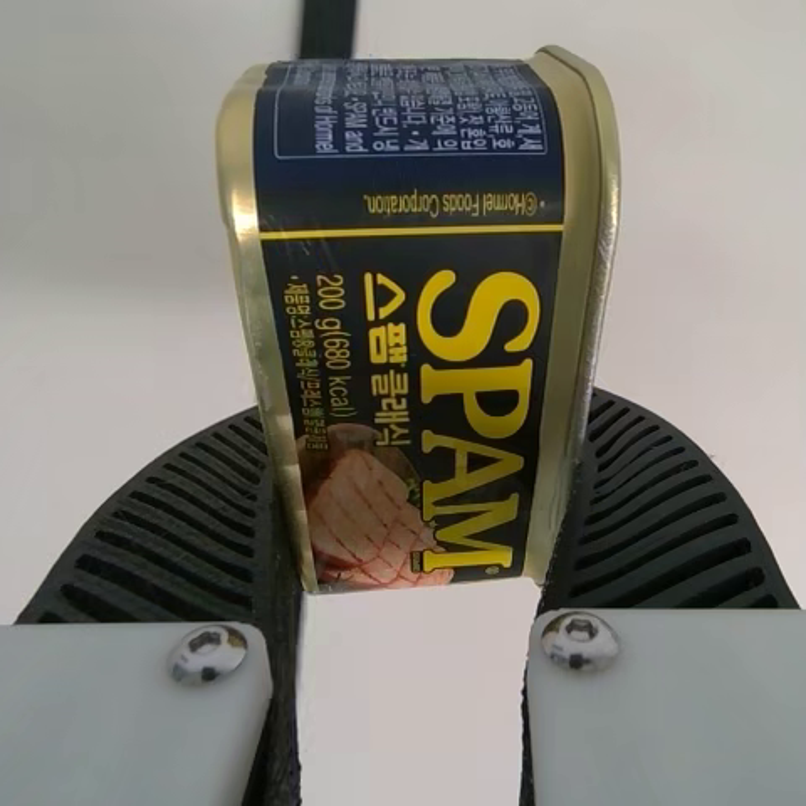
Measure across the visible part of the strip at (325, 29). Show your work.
Actual size ~ 2.4 cm
Opposite edges: (299, 29), (355, 29)
Size in pixels = 355 - 299 = 56 px
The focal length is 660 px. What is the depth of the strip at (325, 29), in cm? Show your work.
Depth = focal length * actual size / size in pixels = 660 * 2.4 / 56 = 28.3 cm
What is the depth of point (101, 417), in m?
0.233
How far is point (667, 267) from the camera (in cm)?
33.8
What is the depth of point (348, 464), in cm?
9.4
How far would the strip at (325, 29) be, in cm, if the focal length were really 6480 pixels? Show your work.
Depth = focal length * actual size / size in pixels = 6480 * 2.4 / 56 = 277.7 cm
